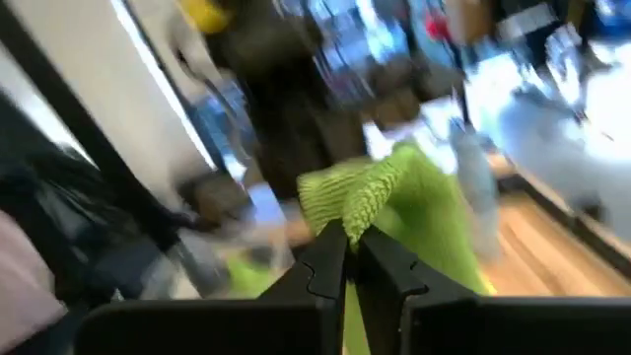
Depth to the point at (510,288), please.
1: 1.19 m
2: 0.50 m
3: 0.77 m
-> 2
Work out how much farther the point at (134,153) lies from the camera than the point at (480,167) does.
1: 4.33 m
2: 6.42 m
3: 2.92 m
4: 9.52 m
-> 3
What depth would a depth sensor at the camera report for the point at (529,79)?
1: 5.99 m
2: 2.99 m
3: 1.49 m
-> 2
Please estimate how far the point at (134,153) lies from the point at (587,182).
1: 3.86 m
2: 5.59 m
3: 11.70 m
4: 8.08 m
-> 1
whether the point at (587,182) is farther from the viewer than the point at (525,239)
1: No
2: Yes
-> 2
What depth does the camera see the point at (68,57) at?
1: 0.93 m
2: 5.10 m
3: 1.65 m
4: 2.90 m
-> 4
